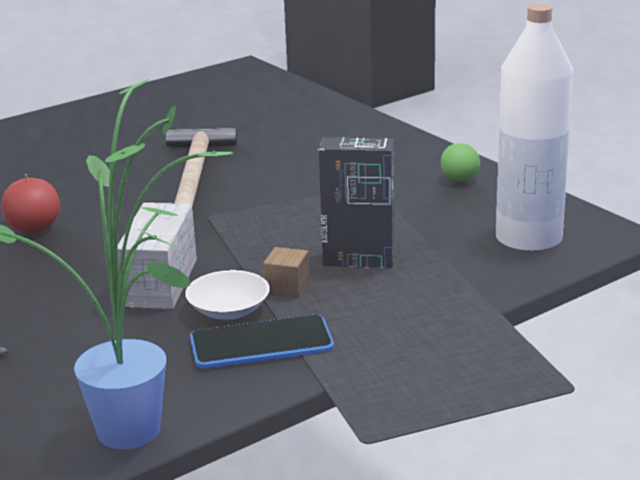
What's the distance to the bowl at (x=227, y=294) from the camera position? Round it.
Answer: Approximately 1.5 m.
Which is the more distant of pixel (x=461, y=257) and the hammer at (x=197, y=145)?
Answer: The more distant is the hammer at (x=197, y=145).
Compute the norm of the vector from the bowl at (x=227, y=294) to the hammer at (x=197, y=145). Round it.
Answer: I'd say 0.4 m.
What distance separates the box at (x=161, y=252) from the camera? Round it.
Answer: It's 1.5 m away.
